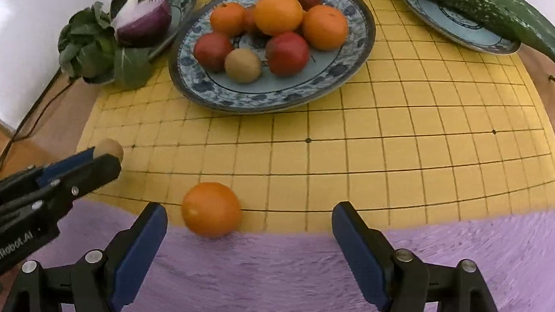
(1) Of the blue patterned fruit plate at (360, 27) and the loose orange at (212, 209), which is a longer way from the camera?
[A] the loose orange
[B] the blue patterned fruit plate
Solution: [B]
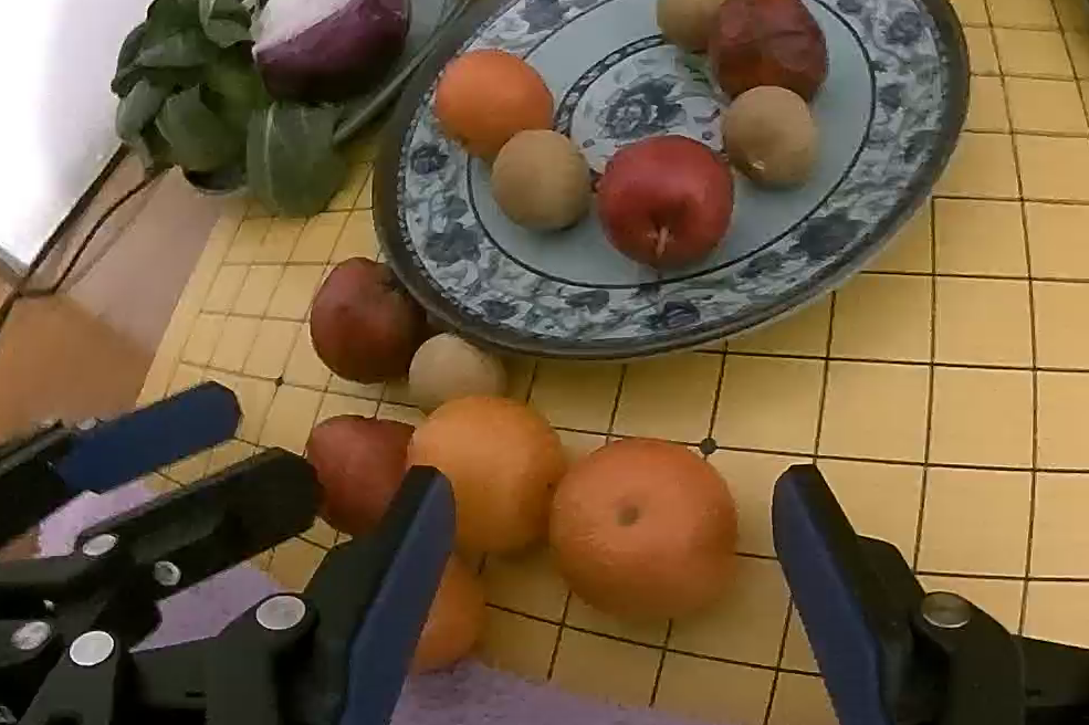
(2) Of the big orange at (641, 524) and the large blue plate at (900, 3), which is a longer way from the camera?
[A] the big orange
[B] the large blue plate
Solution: [B]
